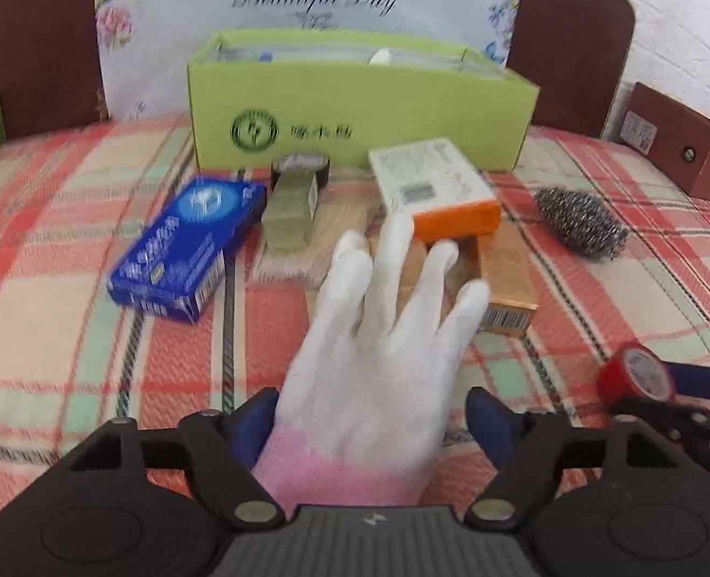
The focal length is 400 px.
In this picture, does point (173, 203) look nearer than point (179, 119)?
Yes

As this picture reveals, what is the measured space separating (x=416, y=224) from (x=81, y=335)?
0.194m

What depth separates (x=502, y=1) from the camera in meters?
0.365

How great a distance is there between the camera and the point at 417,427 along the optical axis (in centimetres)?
13.0

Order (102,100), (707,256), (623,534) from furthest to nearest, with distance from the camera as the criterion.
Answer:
(102,100), (707,256), (623,534)

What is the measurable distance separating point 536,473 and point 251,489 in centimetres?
5.5

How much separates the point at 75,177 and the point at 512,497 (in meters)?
0.373

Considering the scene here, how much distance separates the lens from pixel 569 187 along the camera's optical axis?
0.353 metres

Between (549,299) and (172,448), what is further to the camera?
(549,299)

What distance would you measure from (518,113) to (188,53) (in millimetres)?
339

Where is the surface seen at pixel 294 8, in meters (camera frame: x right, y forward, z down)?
(-0.067, 0.346, -0.294)

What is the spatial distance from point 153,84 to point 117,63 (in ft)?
0.173

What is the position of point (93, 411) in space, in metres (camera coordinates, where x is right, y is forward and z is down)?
(-0.119, 0.148, 0.054)

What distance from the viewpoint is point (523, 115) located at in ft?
0.980

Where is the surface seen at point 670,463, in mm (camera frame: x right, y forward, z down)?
(69, 62, 39)

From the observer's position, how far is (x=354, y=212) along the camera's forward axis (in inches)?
10.28

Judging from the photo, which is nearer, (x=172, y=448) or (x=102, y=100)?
(x=172, y=448)

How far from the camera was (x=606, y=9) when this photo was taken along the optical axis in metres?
0.371

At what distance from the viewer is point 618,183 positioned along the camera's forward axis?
388 millimetres

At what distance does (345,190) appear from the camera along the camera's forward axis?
0.288 metres

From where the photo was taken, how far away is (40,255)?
210 millimetres

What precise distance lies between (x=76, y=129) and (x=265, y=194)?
1.017 feet

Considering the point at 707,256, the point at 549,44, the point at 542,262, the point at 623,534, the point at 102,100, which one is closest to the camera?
the point at 623,534
